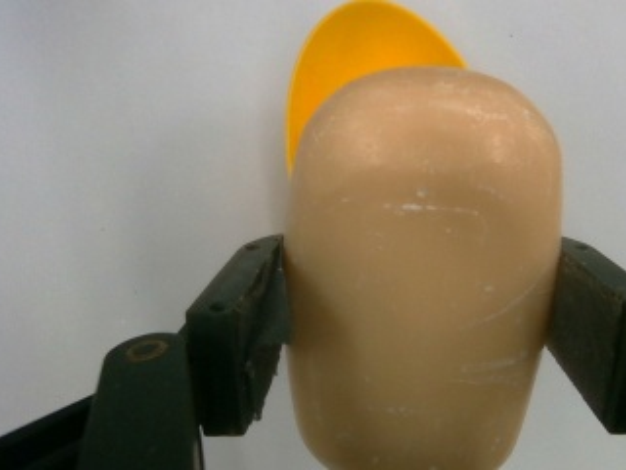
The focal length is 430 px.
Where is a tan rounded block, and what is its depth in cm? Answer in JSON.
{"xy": [423, 230], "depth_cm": 7.9}
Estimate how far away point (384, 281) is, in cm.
8.1
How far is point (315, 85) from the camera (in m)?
0.19
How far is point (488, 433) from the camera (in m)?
0.09
